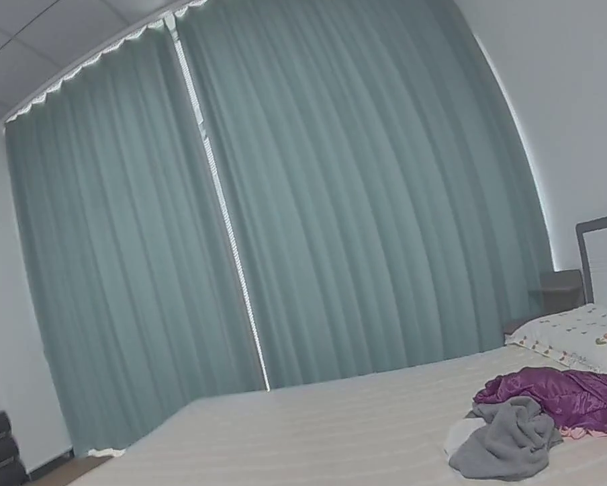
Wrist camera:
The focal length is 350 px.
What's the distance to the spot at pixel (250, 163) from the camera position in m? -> 2.01m
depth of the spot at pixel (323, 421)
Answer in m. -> 0.99m
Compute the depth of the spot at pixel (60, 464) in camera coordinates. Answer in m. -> 1.71m
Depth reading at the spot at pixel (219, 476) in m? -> 0.69m
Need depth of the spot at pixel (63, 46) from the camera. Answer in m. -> 2.03m
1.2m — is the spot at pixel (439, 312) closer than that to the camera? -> No
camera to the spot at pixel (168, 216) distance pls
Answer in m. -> 2.05m
